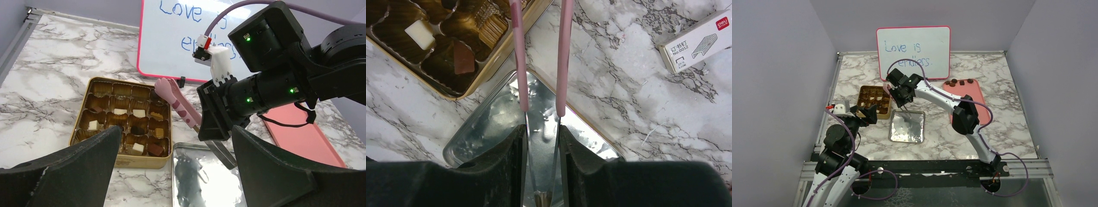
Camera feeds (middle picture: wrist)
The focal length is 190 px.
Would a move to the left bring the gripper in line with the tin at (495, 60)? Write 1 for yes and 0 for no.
1
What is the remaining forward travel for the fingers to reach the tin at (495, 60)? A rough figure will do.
Approximately 5 cm.
